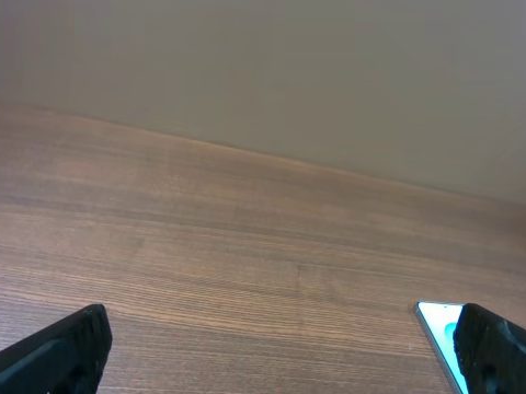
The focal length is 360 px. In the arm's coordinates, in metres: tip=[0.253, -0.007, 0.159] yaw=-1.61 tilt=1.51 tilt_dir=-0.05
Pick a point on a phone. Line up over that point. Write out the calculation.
Phone: at (439, 313)
Where the gripper would land: below the image
Offset right in the image ≈ 0.205 m
Offset up in the image ≈ 0.192 m
Image right, in the arm's axes = (cos(yaw), sin(yaw)) = (cos(-1.61), sin(-1.61)) = (-0.039, -0.999)
Image up, in the arm's axes = (-sin(yaw), cos(yaw)) = (0.999, -0.039)
Move = offset right * image right + offset up * image up = 0.205 * (-0.039, -0.999) + 0.192 * (0.999, -0.039) = (0.184, -0.212) m
Target = tip + move = (0.253, -0.007) + (0.184, -0.212) = (0.437, -0.219) m
Distance to move = sqrt(0.184^2 + (-0.212)^2) = 0.281 m
Lined up already (within 0.02 m)? 0.281 >= 0.02, so no
